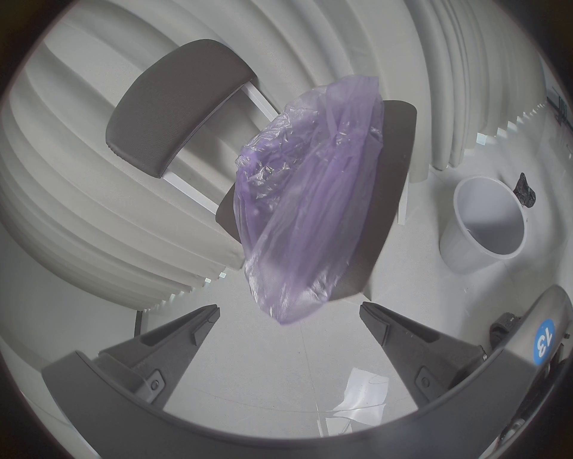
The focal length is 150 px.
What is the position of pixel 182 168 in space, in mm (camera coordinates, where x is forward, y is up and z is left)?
(429, 198, 336)

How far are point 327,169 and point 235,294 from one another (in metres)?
0.82

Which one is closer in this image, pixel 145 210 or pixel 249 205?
pixel 249 205

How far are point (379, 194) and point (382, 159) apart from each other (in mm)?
56

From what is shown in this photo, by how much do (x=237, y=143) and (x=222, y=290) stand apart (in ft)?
2.62

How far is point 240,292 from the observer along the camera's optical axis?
78.2cm

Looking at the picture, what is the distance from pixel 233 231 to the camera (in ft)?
0.99

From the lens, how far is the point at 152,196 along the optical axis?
1.452 ft

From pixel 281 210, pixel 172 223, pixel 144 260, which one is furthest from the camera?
pixel 144 260

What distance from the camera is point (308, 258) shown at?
0.445 feet

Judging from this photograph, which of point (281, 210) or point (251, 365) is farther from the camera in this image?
point (251, 365)

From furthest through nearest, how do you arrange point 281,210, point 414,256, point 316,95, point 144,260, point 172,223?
point 144,260
point 172,223
point 414,256
point 316,95
point 281,210

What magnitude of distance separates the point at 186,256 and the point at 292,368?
71.1cm

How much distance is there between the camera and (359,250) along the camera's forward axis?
14.6 cm

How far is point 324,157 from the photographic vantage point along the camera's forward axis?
0.18m

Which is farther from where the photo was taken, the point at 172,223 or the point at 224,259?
the point at 224,259

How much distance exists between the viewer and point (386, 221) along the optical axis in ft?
0.49

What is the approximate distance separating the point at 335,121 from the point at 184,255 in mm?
845

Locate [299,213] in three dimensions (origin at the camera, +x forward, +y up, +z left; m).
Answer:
(0.160, 0.017, -0.014)

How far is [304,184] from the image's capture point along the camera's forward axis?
177 millimetres

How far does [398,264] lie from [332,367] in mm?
420

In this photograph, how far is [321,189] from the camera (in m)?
0.16

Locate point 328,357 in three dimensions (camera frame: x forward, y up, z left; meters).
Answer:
(0.427, -0.437, -0.149)
